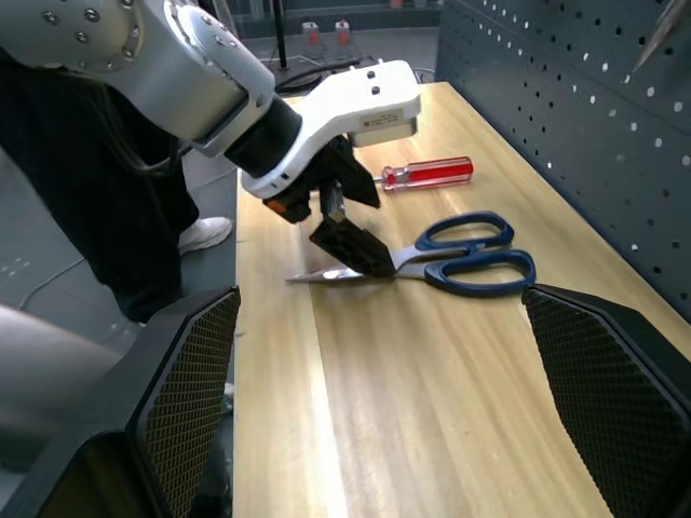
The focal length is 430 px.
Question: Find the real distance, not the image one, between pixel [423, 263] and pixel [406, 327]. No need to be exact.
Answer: about 61 millimetres

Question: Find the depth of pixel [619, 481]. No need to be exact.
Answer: about 70 millimetres

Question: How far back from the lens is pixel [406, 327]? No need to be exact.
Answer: about 286 millimetres

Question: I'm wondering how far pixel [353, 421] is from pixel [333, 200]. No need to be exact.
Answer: about 137 millimetres

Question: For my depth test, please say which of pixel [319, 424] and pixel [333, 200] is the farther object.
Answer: pixel [333, 200]

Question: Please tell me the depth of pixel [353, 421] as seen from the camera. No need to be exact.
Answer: about 241 millimetres

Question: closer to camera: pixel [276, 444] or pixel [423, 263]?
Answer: pixel [276, 444]

